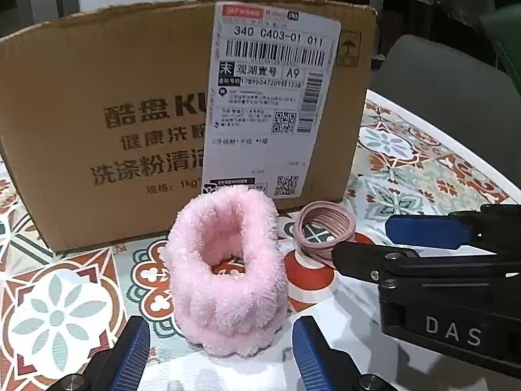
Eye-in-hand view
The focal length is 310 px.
| estimated width of the fluffy pink cloth (millimetres) | 50 |
| est. length of the fluffy pink cloth (millimetres) | 83 |
| depth of the cardboard box (millimetres) | 135 |
